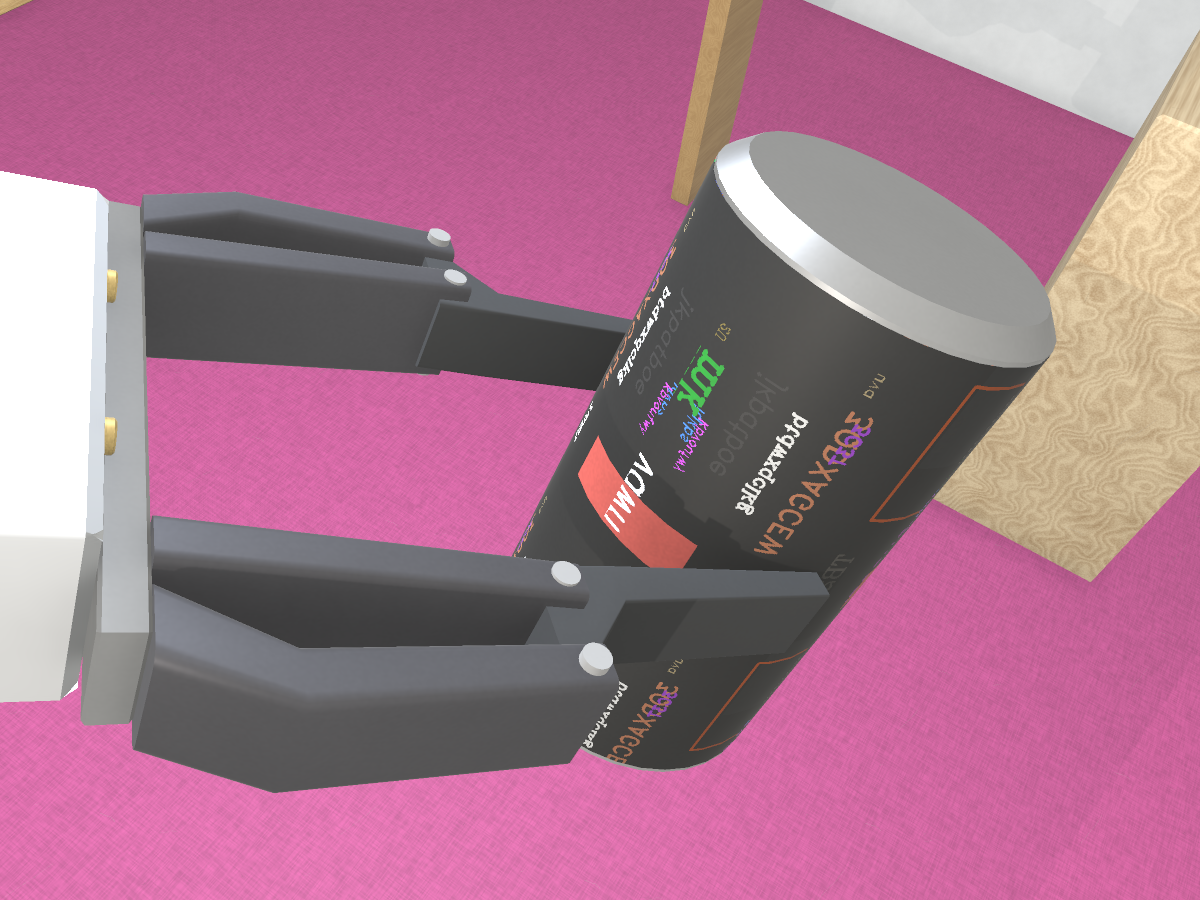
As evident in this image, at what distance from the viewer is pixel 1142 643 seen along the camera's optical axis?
145.1cm

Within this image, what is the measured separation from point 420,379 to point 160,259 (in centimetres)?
145.7

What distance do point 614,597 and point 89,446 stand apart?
0.07 m

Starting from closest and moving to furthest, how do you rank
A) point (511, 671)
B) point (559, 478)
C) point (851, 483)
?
point (511, 671), point (851, 483), point (559, 478)

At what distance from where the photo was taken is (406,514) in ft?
4.77

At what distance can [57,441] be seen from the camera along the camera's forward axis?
4.95 inches

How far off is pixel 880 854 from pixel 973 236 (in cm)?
119.7

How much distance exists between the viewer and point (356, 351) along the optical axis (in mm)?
201

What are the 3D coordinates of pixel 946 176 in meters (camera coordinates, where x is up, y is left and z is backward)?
(0.554, -0.702, -2.086)

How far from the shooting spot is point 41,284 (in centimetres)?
14.5

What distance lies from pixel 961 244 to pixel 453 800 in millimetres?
1155

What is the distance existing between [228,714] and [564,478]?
9.6 cm

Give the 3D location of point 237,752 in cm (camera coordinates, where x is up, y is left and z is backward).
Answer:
(-3.7, 4.4, -12.6)

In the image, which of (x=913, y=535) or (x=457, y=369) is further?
(x=913, y=535)

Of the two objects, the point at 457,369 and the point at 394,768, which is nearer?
the point at 394,768

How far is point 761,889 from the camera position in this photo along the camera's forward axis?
119.1cm

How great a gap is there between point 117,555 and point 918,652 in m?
1.40

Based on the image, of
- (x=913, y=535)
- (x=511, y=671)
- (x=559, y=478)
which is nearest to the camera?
(x=511, y=671)

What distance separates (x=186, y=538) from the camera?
129mm

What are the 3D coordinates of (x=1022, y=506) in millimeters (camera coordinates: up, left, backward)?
(-81, -607, -1479)

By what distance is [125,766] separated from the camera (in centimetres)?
120.1

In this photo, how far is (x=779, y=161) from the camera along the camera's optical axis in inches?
6.84
